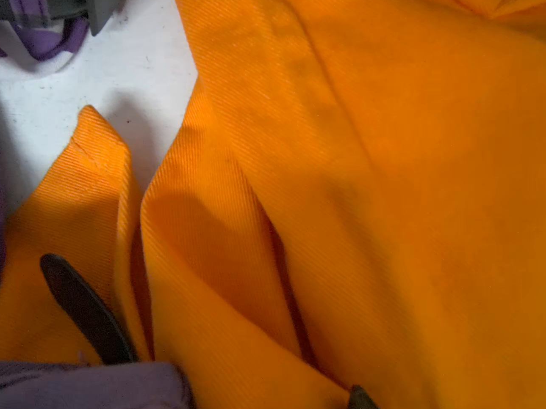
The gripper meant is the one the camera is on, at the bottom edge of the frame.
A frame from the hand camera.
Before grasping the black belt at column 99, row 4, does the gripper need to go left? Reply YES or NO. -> YES
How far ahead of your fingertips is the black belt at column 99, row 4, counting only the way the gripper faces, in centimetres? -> Around 9.2 cm
